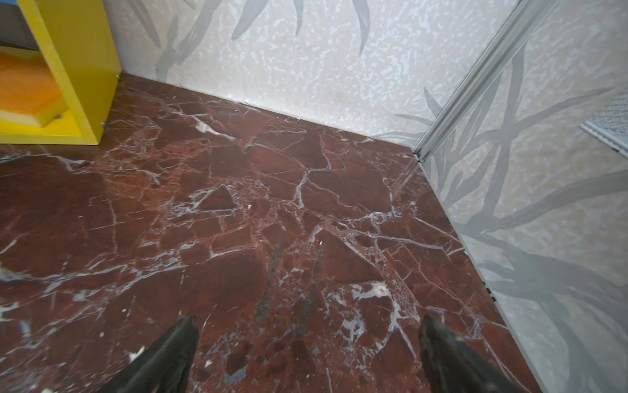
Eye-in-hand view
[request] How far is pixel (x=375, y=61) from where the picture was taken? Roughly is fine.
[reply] 437 millimetres
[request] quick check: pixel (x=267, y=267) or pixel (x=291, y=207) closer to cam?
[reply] pixel (x=267, y=267)
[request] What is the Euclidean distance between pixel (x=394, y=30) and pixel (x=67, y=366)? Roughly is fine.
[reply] 574 millimetres
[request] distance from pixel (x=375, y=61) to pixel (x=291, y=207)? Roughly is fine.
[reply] 336 millimetres
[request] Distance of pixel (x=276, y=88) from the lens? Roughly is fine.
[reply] 461 millimetres
